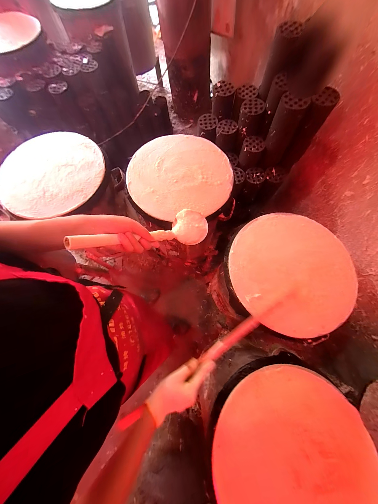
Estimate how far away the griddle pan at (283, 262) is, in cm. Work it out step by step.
Edge pixels: (228, 276), (357, 276)
Real span ≈ 38.9 cm
Span in pixels = 357 - 228 = 129 px
Focal length ≈ 170 px
Distance from the camera = focal length · real span / span in pixels = 170 · 38.9 / 129 = 51.3 cm
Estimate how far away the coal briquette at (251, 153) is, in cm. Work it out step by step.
Edge pixels: (257, 136), (245, 171)
Real span ≈ 17.8 cm
Span in pixels = √((257 - 245)² + (171 - 136)²) = 37 px
Distance from the camera = focal length · real span / span in pixels = 170 · 17.8 / 37 = 81.8 cm
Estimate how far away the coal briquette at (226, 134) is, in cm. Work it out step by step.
Edge pixels: (229, 119), (226, 154)
Real span ≈ 17.5 cm
Span in pixels = √((229 - 226)² + (154 - 119)²) = 35 px
Distance from the camera = focal length · real span / span in pixels = 170 · 17.5 / 35 = 85.0 cm
